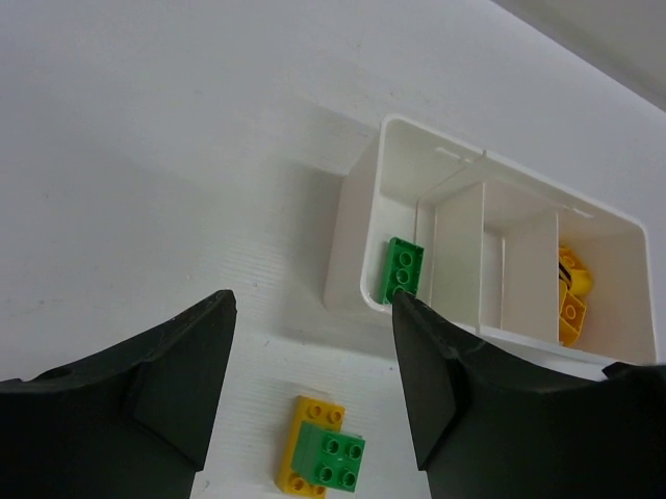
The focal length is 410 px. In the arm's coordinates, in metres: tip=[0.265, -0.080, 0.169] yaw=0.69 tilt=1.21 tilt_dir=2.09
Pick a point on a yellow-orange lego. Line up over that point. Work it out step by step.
Yellow-orange lego: pixel (325, 415)
Spot straight below the gripper: (236, 337)
Offset right in the image ≈ 0.063 m
Offset up in the image ≈ -0.054 m
Image right, in the arm's axes = (cos(yaw), sin(yaw)) = (cos(0.69), sin(0.69)) = (0.771, 0.637)
Image up, in the arm's axes = (-sin(yaw), cos(yaw)) = (-0.637, 0.771)
Move = offset right · image right + offset up · image up = 0.063 · (0.771, 0.637) + (-0.054) · (-0.637, 0.771) = (0.083, -0.002) m
Target = tip + move = (0.265, -0.080) + (0.083, -0.002) = (0.348, -0.082) m
Length of the move = √(0.083² + (-0.002)²) = 0.083 m
Lined up before the move (within 0.02 m)? 0.083 ≥ 0.02, so no
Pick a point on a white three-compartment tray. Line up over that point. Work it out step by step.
White three-compartment tray: pixel (491, 222)
Spot straight below the gripper: (236, 337)
Offset right in the image ≈ 0.244 m
Offset up in the image ≈ 0.118 m
Image right, in the arm's axes = (cos(yaw), sin(yaw)) = (cos(0.69), sin(0.69)) = (0.771, 0.637)
Image up, in the arm's axes = (-sin(yaw), cos(yaw)) = (-0.637, 0.771)
Move = offset right · image right + offset up · image up = 0.244 · (0.771, 0.637) + 0.118 · (-0.637, 0.771) = (0.113, 0.246) m
Target = tip + move = (0.265, -0.080) + (0.113, 0.246) = (0.378, 0.166) m
Length of the move = √(0.113² + 0.246²) = 0.271 m
Lined up before the move (within 0.02 m)? 0.271 ≥ 0.02, so no
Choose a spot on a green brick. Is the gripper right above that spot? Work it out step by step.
Green brick: pixel (327, 454)
Spot straight below the gripper: (236, 337)
Offset right in the image ≈ 0.049 m
Offset up in the image ≈ -0.074 m
Image right, in the arm's axes = (cos(yaw), sin(yaw)) = (cos(0.69), sin(0.69)) = (0.771, 0.637)
Image up, in the arm's axes = (-sin(yaw), cos(yaw)) = (-0.637, 0.771)
Move = offset right · image right + offset up · image up = 0.049 · (0.771, 0.637) + (-0.074) · (-0.637, 0.771) = (0.085, -0.026) m
Target = tip + move = (0.265, -0.080) + (0.085, -0.026) = (0.350, -0.106) m
Length of the move = √(0.085² + (-0.026)²) = 0.089 m
Lined up (within 0.02 m)? 0.089 ≥ 0.02, so no
